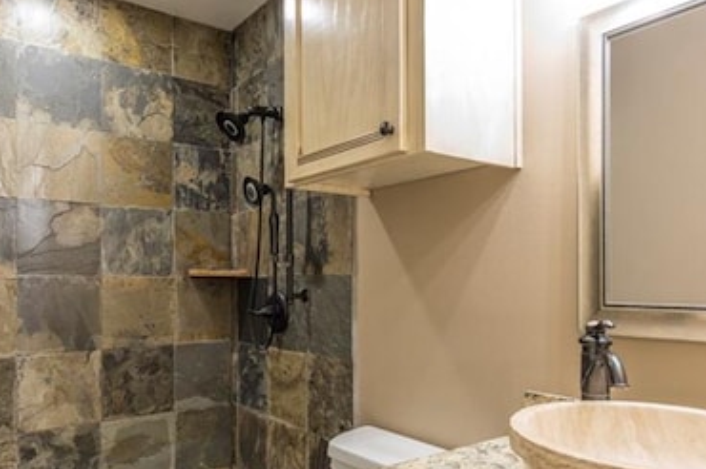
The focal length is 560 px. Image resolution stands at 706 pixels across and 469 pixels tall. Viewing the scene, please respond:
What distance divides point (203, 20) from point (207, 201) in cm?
82

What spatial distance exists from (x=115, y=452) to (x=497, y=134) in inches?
79.8

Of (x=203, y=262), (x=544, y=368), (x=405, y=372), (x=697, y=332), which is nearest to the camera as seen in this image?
(x=697, y=332)

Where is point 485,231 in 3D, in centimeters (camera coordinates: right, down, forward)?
(34, 0, 143)

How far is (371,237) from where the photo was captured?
1829 mm

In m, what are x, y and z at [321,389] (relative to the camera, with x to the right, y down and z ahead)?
(-0.12, 0.58, 2.03)

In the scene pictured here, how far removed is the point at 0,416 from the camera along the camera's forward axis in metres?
2.09

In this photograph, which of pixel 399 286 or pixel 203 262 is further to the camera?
pixel 203 262

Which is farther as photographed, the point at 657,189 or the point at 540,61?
the point at 540,61

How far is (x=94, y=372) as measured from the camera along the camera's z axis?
2292 millimetres

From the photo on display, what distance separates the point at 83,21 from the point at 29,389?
4.92 feet

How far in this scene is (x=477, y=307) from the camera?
1.43 metres

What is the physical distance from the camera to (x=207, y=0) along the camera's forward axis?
8.22 ft

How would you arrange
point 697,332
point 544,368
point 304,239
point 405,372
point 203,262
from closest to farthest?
point 697,332
point 544,368
point 405,372
point 304,239
point 203,262

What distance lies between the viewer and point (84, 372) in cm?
227

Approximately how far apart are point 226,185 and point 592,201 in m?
1.89

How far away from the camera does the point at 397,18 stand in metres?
1.23

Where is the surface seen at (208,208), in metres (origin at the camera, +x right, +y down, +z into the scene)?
(-0.67, -0.11, 2.65)

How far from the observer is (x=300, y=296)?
217 cm

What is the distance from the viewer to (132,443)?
2.35 meters

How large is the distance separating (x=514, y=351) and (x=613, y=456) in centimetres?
45

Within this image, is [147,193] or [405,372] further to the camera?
[147,193]

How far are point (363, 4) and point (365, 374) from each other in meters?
1.13
